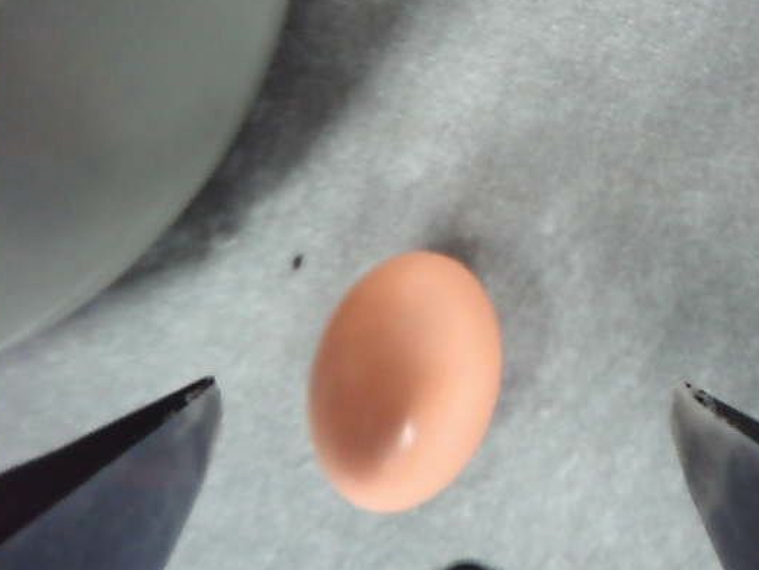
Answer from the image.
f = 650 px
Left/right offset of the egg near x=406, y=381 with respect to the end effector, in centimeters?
left: 1.1cm
